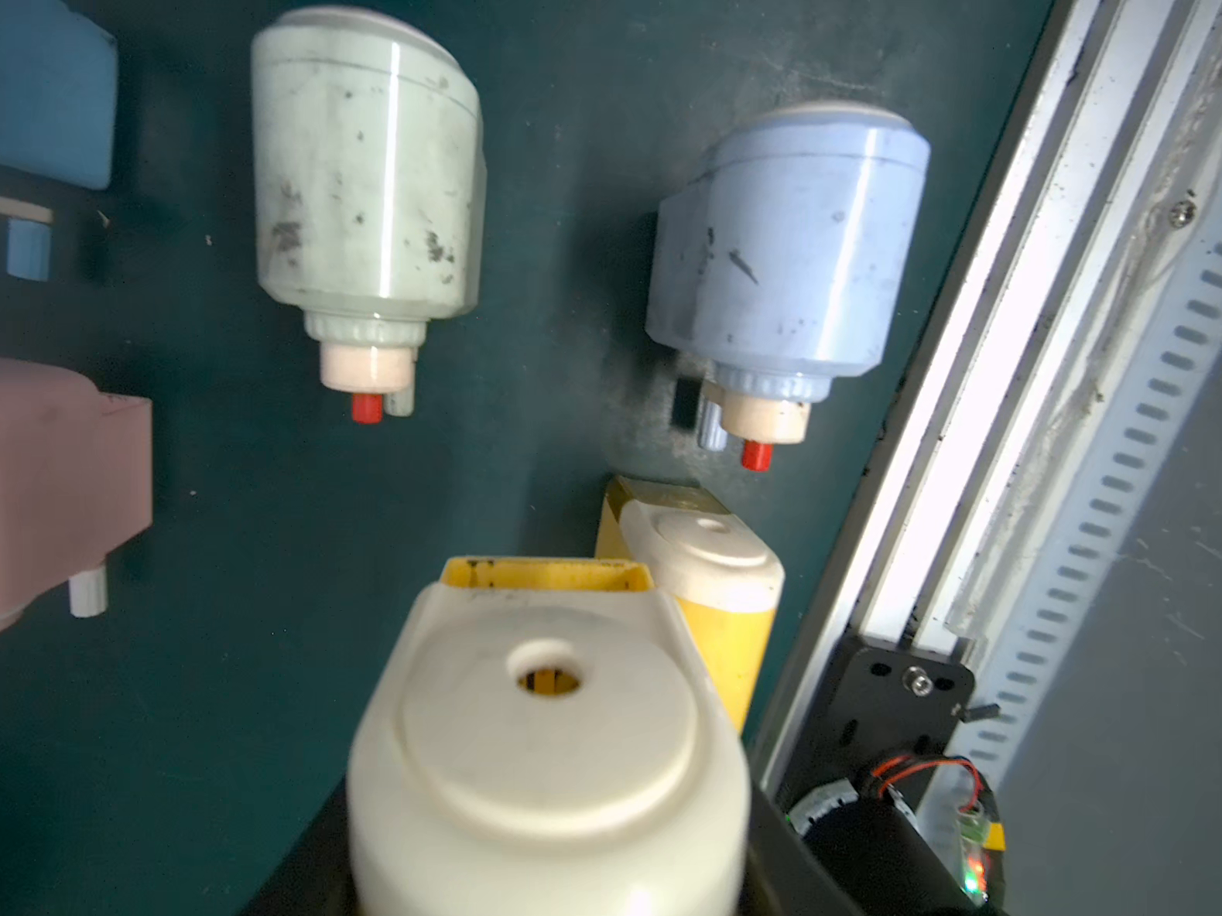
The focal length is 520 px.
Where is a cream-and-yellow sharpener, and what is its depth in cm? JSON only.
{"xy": [545, 722], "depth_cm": 6.3}
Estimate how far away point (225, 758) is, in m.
0.248
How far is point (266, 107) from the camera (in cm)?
11.9
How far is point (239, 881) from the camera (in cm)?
26.4
